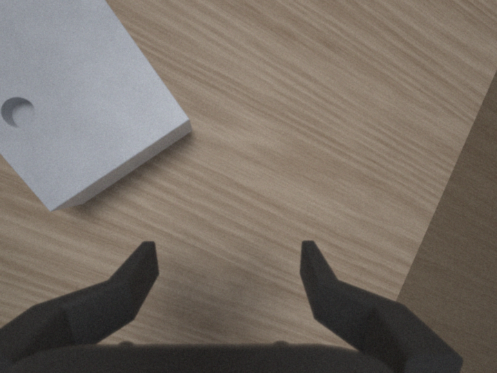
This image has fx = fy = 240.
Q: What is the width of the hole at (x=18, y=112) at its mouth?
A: 2cm.
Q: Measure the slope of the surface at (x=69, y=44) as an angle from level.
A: 0 deg.
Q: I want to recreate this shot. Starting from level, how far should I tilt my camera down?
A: 79 deg.
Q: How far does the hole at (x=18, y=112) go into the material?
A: 1cm.
